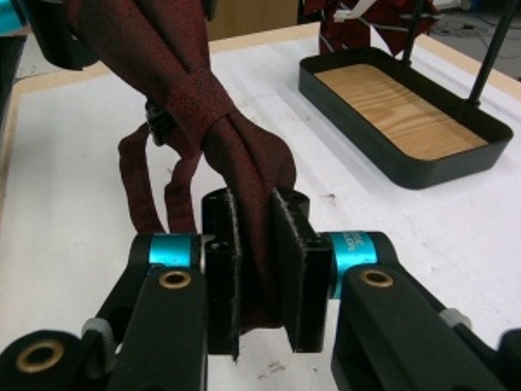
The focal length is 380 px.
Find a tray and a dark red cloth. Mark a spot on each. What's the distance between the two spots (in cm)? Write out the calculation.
Tray: pixel (424, 134), depth: about 33.4 cm
Dark red cloth: pixel (142, 33), depth: about 9.3 cm
Difference in the image plane: about 20.8 cm
Depth difference = 33.4 - 9.3 = 24.1 cm
Straight-line distance = sqrt(difference in the image plane^2 + depth difference^2) = sqrt(20.8^2 + 24.1^2) = 31.8 cm
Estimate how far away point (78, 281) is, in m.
0.26
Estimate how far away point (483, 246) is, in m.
0.26
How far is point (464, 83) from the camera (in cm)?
41.7
